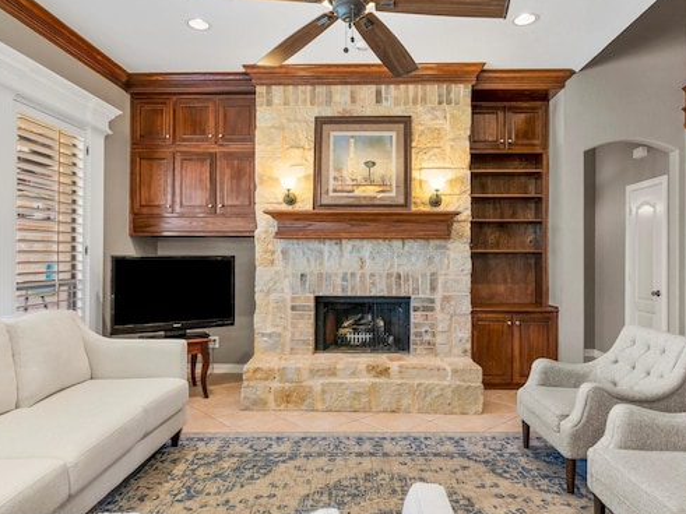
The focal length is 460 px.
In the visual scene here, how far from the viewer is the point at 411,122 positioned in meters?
4.18

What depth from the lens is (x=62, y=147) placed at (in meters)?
3.64

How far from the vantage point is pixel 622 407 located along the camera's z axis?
6.87ft

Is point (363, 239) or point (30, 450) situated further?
point (363, 239)

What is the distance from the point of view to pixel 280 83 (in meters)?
4.21

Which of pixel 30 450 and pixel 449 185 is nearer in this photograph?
pixel 30 450

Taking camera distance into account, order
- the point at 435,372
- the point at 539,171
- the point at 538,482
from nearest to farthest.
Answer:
the point at 538,482
the point at 435,372
the point at 539,171

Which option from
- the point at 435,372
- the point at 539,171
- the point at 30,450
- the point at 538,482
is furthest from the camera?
the point at 539,171

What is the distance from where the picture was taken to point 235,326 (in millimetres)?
4851

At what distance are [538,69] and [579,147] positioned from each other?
0.81 metres

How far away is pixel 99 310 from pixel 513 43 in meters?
4.09

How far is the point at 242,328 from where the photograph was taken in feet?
15.9

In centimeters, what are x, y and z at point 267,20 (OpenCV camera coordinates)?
(-52, -165, 324)

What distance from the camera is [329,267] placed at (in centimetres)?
420

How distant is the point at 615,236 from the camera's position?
5.28 meters

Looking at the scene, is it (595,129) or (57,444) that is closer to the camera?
(57,444)

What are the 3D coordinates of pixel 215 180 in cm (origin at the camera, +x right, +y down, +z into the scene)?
(-122, -73, 445)

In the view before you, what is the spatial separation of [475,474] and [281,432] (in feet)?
4.53

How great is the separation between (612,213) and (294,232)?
3.76m

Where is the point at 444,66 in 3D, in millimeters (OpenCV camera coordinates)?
(892, -1662, 4026)

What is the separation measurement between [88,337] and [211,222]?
1631 millimetres

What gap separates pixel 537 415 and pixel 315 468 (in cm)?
138

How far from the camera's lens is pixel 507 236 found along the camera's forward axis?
4.73 metres
